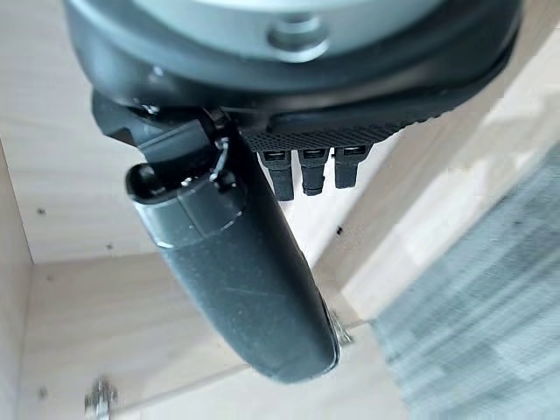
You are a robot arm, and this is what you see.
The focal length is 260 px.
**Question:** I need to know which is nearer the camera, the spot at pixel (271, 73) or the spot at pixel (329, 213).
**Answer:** the spot at pixel (271, 73)

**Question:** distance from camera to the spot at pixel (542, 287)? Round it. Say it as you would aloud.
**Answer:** fifty centimetres

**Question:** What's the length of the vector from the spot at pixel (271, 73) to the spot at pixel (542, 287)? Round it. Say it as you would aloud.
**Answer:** seventy centimetres

